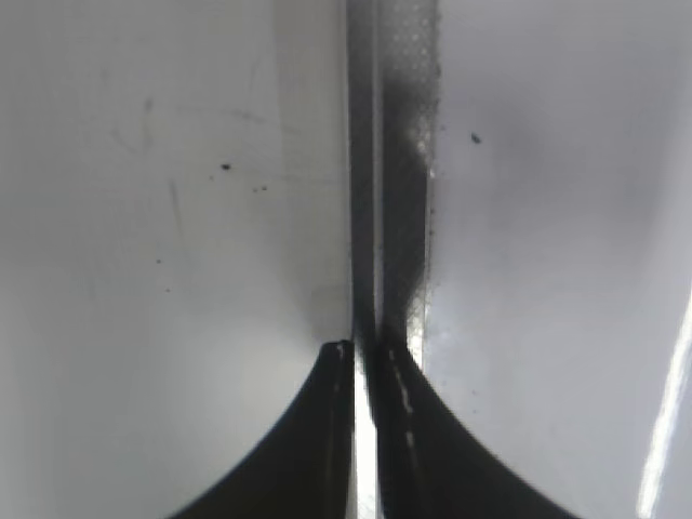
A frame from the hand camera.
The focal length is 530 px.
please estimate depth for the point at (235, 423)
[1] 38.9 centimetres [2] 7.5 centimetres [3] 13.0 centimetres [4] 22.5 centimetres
3
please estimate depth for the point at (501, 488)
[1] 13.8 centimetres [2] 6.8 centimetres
2
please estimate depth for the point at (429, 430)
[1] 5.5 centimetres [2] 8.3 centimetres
2
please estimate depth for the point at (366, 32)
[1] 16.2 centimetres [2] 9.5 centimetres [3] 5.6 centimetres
2
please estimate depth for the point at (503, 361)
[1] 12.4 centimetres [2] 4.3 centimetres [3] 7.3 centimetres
1
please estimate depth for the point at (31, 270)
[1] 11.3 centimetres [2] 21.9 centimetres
1
